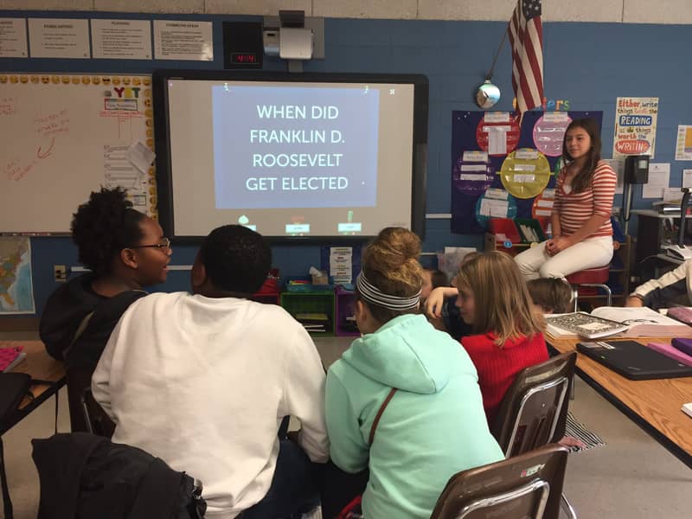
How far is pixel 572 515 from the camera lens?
1871 millimetres

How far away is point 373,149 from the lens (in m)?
4.24

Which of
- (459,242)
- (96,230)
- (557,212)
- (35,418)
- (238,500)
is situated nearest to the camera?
(238,500)

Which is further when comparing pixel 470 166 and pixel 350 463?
pixel 470 166

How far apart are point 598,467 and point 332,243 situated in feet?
8.32

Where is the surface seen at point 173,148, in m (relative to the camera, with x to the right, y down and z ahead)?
(-1.29, -0.83, 4.08)

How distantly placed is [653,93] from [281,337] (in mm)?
4364

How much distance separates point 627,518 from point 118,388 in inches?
75.4

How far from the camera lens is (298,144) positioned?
13.7 feet

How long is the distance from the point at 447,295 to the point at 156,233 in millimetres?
1238

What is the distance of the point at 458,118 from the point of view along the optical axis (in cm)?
429

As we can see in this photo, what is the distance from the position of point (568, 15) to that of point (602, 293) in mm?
2148

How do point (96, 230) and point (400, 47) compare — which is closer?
point (96, 230)

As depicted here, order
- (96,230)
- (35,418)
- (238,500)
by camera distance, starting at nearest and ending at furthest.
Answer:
(238,500), (96,230), (35,418)

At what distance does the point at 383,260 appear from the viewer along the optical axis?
1.35 m

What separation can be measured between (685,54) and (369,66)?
2538 mm

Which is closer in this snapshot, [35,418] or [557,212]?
[35,418]

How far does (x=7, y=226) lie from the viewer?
13.4ft

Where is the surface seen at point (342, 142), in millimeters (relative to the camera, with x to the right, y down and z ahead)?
(-30, -901, 4211)

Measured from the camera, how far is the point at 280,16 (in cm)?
389

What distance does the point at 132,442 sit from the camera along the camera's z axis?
1170 mm

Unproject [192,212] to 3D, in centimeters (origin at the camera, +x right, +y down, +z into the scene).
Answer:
(-117, -36, 419)

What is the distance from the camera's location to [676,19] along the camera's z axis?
4320mm
